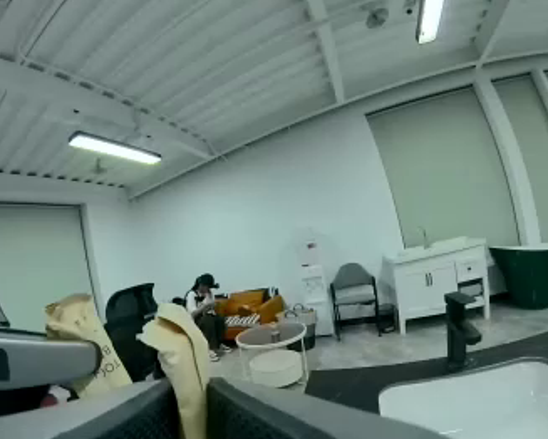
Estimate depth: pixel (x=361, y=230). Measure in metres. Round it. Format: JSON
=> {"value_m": 3.46}
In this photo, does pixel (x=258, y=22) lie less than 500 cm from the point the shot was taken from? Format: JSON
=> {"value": true}
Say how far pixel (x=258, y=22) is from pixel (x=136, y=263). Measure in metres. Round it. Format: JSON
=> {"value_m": 4.18}
